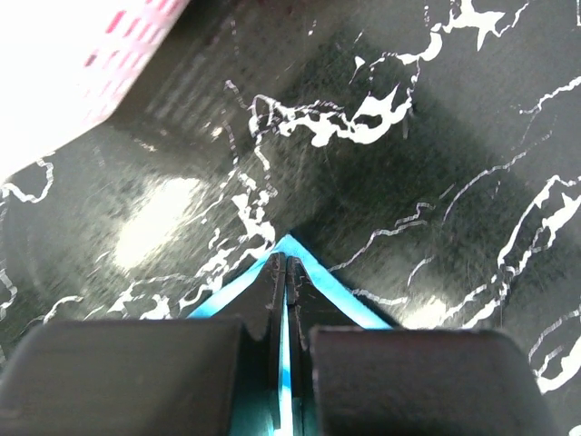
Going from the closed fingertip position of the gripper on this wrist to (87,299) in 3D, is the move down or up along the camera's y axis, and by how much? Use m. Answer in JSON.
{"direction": "down", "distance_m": 0.019}

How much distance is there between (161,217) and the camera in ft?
0.525

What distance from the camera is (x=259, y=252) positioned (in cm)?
16.2

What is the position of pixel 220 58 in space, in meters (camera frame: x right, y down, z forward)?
(-0.029, -0.066, 0.142)

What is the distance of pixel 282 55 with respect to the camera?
140mm

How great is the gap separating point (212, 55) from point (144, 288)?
110 mm

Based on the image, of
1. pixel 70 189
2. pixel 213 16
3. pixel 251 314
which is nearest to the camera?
pixel 251 314

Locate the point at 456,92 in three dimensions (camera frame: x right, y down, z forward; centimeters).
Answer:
(6.6, -5.2, 14.1)

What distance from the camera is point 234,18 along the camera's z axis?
0.138 meters

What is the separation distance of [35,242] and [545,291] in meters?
0.239

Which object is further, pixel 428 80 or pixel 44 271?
pixel 44 271

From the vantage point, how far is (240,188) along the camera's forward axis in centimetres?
15.5

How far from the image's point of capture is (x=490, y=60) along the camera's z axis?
0.137 metres

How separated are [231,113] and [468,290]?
132 millimetres

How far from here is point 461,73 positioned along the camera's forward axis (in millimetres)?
139

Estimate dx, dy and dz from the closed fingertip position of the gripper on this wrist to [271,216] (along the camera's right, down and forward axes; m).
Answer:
(-0.007, -0.021, 0.008)

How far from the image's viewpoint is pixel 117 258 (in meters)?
0.166

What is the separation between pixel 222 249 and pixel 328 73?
0.290ft

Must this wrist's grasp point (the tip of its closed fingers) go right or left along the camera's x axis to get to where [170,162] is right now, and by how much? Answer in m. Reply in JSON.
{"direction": "left", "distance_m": 0.051}

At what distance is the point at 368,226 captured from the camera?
15.6 centimetres

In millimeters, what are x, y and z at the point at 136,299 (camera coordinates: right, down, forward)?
(-76, 38, 171)

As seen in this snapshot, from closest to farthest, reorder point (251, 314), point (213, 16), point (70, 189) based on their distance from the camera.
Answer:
point (251, 314), point (213, 16), point (70, 189)

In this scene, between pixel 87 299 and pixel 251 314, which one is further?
pixel 87 299

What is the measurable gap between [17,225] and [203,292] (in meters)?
0.093

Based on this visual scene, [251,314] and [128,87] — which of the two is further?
[128,87]

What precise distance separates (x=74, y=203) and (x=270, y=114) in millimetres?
98

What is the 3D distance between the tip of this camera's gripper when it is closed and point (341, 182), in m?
0.043
